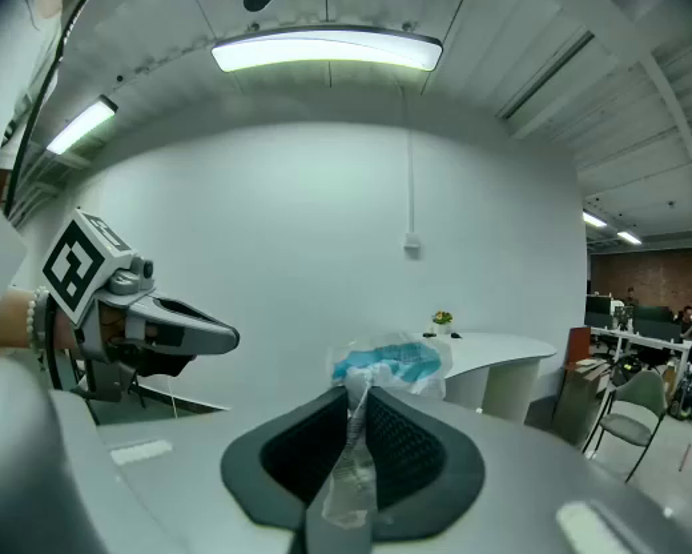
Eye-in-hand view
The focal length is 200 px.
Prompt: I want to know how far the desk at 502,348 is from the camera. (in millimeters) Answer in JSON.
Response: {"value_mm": 802}

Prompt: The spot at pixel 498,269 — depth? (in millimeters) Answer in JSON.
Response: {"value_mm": 1160}

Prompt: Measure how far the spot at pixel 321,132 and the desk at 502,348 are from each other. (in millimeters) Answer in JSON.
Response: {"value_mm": 1706}

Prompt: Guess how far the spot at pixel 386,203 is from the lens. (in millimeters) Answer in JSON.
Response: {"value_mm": 1201}

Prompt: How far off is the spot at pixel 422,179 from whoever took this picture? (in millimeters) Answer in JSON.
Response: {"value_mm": 1193}

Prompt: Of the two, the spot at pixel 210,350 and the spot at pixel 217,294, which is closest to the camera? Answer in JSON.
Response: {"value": "spot at pixel 210,350"}

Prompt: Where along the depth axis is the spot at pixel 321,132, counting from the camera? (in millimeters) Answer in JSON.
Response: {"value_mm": 1230}

